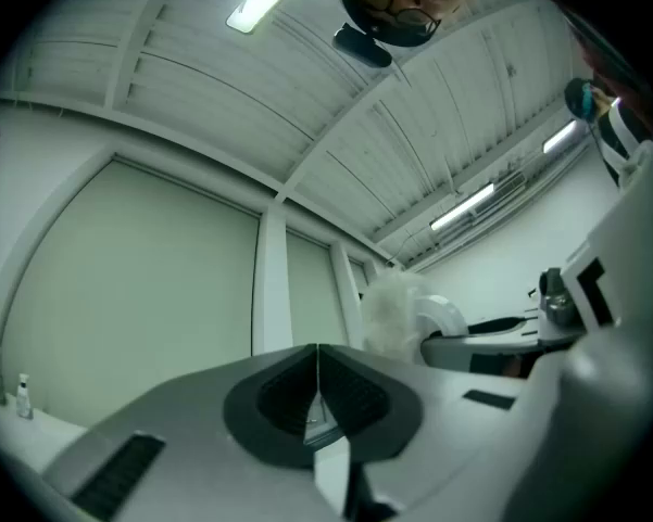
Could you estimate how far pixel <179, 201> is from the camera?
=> Somewhere near 0.92 m.
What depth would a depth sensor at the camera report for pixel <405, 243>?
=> 2.63 m or so.
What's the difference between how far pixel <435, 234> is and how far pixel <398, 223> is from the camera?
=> It's 0.41 m deeper.
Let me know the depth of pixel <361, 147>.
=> Close to 1.33 m.
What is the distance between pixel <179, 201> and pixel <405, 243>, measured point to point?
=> Just about 2.97 m.
